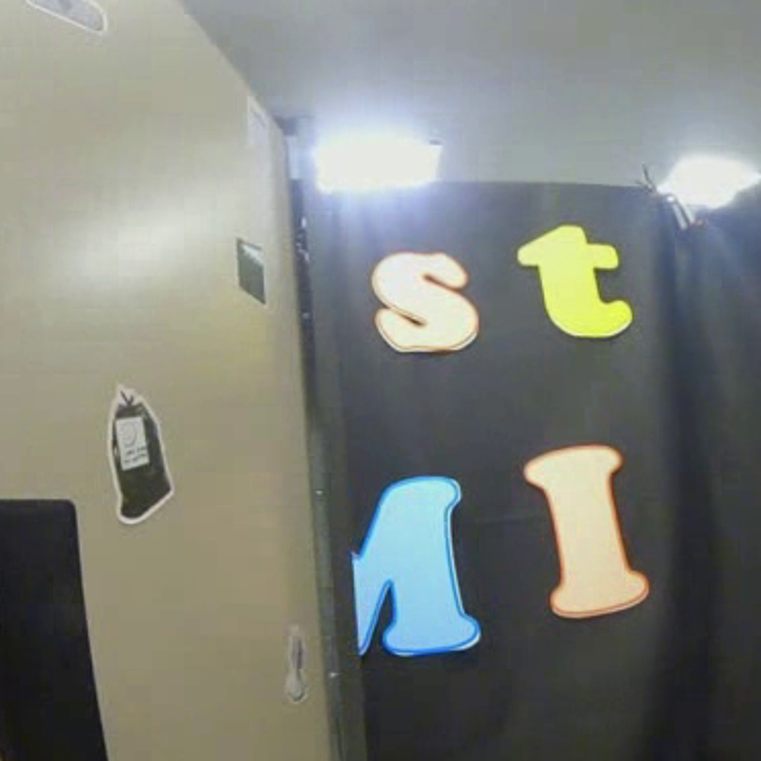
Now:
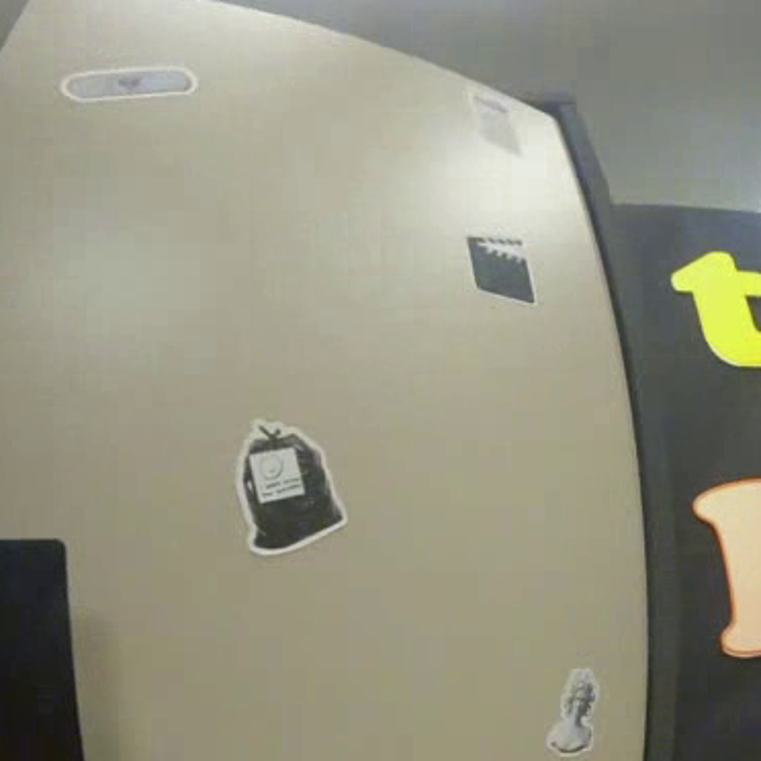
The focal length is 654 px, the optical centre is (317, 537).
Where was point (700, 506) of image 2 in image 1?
[531, 471]
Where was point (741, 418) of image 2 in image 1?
[577, 387]
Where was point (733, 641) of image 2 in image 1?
[562, 602]
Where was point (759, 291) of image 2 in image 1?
[609, 263]
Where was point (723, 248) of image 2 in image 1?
[575, 222]
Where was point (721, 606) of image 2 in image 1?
[550, 568]
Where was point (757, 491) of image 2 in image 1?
[591, 458]
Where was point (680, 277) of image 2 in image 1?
[527, 250]
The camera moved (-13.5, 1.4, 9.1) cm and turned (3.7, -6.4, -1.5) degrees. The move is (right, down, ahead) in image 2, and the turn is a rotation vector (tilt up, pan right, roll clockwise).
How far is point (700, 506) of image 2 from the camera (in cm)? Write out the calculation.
In image 1: (531, 471)
Lens distortion: too large to triangulate
Depth ≈ 88.0 cm
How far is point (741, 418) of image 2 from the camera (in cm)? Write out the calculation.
In image 1: (577, 387)
Lens distortion: too large to triangulate
Depth ≈ 91.1 cm
